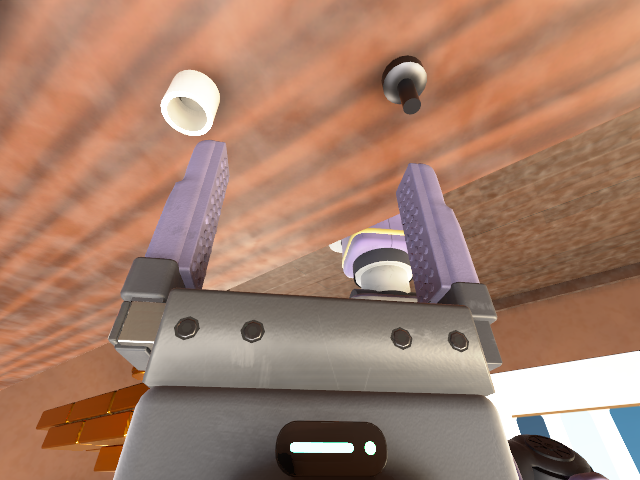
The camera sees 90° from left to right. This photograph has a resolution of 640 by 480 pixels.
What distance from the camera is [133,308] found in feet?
0.241

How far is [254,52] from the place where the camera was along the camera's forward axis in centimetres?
22.9

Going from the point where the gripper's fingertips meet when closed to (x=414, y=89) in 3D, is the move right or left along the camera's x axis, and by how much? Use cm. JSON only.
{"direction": "right", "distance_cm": 6.7}

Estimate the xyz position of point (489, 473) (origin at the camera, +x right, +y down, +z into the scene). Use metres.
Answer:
(0.029, 0.040, 0.056)

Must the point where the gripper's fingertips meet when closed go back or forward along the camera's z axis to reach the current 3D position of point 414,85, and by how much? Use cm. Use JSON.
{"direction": "forward", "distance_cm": 10.3}

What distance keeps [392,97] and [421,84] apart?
0.072 feet

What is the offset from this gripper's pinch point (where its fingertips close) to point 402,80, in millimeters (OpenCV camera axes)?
(60, -87, 104)

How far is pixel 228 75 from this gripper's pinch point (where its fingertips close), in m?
0.164

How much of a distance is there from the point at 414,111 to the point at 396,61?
1.62 inches

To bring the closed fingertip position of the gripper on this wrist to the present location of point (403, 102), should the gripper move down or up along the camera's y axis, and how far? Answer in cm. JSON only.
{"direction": "up", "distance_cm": 6.6}

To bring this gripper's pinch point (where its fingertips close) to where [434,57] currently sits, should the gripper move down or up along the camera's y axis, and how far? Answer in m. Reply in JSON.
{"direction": "up", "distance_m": 0.104}

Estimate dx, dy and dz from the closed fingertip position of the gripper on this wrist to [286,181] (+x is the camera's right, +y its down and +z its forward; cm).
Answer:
(-3.3, -3.2, 20.1)

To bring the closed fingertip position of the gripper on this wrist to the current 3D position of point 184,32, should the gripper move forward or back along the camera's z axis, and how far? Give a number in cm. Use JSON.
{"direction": "forward", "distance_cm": 9.1}

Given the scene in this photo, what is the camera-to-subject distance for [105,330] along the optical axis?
2.116ft

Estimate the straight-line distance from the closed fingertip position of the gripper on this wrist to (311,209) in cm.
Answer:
23.5

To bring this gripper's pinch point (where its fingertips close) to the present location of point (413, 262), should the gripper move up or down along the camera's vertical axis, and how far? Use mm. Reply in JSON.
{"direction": "down", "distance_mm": 36}

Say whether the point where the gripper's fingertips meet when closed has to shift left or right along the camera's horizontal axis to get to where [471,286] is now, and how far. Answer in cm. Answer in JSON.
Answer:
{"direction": "right", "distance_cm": 4.4}

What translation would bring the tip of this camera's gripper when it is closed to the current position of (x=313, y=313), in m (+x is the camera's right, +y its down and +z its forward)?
(0.000, 0.044, -0.058)

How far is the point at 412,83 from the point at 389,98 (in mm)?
22

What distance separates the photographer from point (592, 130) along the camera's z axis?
1.217 meters
